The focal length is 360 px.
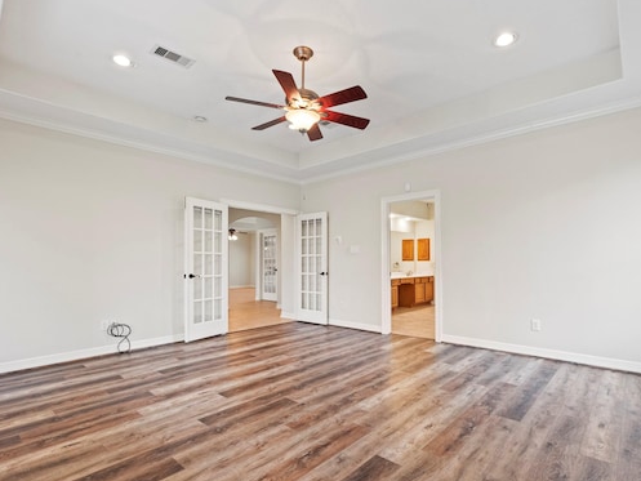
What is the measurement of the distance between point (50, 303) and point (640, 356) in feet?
20.9

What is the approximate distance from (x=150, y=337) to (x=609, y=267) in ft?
18.5

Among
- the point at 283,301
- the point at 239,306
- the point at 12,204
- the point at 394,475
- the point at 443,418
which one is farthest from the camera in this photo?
the point at 239,306

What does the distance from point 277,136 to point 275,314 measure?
408 centimetres

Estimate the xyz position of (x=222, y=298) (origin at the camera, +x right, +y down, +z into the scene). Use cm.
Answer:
(-155, 93, 575)

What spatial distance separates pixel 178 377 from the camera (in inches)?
144

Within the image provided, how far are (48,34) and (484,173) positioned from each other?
4.73 m

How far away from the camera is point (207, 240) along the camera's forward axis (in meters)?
5.58

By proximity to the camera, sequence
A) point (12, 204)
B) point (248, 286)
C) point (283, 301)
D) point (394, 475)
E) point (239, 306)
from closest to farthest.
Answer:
point (394, 475) < point (12, 204) < point (283, 301) < point (239, 306) < point (248, 286)

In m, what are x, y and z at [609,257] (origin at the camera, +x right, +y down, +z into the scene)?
(3.06, 0.18, 3.59)

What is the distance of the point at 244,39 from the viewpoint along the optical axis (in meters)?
3.14

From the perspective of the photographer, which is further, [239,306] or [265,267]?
[265,267]

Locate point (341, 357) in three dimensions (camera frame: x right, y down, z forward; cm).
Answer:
(26, 142, 426)

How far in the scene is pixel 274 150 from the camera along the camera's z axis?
19.6 ft

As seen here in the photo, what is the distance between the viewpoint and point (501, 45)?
3.13m

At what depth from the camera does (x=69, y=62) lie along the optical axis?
3.60m

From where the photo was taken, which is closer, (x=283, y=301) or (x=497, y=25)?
(x=497, y=25)

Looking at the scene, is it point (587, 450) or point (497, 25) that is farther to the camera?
point (497, 25)

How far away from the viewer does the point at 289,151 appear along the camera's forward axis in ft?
20.3

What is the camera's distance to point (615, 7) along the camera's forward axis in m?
2.59

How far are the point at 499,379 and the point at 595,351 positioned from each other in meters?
1.26

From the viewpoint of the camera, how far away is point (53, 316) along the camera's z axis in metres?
4.26

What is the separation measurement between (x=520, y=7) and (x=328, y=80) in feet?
5.97
